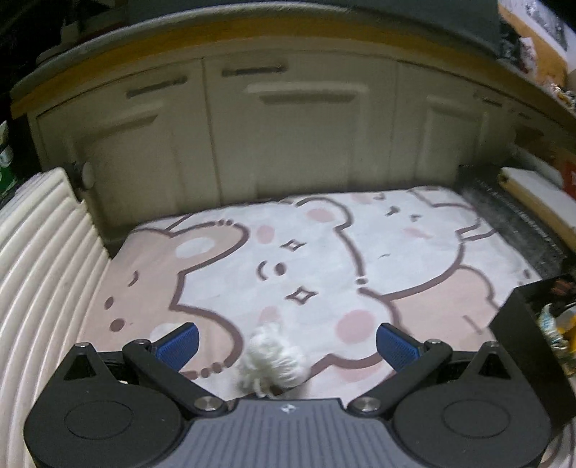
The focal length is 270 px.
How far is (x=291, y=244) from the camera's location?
0.404 metres

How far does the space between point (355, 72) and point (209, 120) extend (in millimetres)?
273

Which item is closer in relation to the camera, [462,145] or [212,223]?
[212,223]

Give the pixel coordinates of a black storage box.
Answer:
(518,342)

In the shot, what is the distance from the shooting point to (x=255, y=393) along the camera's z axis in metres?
0.235

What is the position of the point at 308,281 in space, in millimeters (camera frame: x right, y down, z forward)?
(28, 26, 345)

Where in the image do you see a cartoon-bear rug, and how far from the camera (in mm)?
(324,252), 389 mm

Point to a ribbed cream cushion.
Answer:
[39, 270]

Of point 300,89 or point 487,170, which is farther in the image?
point 487,170

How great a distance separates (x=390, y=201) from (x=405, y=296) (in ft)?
0.829

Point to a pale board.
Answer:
[536,202]

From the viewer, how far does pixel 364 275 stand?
0.349 metres

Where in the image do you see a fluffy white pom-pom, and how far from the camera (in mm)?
(272, 360), 216 mm

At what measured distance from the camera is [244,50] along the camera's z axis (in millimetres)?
323

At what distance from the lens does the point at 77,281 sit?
307mm

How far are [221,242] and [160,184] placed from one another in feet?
0.607

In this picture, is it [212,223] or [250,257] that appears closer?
[250,257]

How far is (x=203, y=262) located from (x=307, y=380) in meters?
0.230

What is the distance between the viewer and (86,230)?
1.122 feet

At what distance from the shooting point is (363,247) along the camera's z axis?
39.4cm

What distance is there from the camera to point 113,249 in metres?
0.455

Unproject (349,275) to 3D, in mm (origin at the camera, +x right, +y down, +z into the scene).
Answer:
(84, 19, 350)

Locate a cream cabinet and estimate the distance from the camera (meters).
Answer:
(288, 137), 0.449 meters
